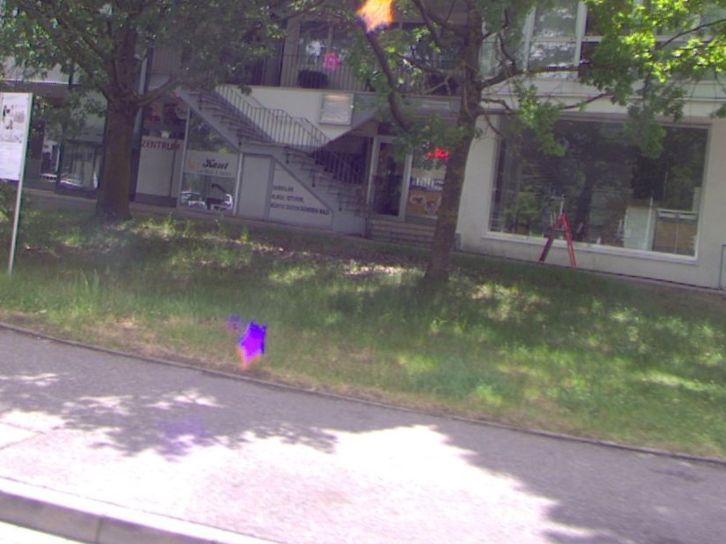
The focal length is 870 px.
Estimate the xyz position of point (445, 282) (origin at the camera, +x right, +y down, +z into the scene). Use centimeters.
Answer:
(126, 14, 1386)

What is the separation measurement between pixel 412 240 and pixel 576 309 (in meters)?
7.79

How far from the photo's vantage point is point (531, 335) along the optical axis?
1079 cm

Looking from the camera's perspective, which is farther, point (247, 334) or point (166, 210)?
point (166, 210)

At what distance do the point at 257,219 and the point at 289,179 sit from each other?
1380mm

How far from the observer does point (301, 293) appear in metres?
11.8

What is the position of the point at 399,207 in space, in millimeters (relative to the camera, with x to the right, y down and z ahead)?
(1149, -2044, 28579)

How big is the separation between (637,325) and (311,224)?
11.5 metres

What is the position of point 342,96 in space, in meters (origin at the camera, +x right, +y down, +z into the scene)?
(-0.59, -4.68, 23.93)

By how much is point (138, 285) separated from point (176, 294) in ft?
2.50

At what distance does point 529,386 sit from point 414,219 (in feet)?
59.3

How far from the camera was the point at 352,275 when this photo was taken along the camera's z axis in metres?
14.2

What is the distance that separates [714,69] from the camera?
15.8 m

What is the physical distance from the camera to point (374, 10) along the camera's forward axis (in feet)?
32.7

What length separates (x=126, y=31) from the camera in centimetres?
1577

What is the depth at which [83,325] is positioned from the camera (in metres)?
7.60

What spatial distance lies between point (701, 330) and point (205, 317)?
7.54m

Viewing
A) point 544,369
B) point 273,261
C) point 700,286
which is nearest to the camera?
point 544,369

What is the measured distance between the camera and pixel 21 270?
10.6 m

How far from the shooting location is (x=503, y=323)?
37.5 feet

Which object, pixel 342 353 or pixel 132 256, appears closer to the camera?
pixel 342 353

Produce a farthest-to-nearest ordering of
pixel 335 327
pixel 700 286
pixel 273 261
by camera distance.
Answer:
1. pixel 700 286
2. pixel 273 261
3. pixel 335 327

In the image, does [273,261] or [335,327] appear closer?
[335,327]
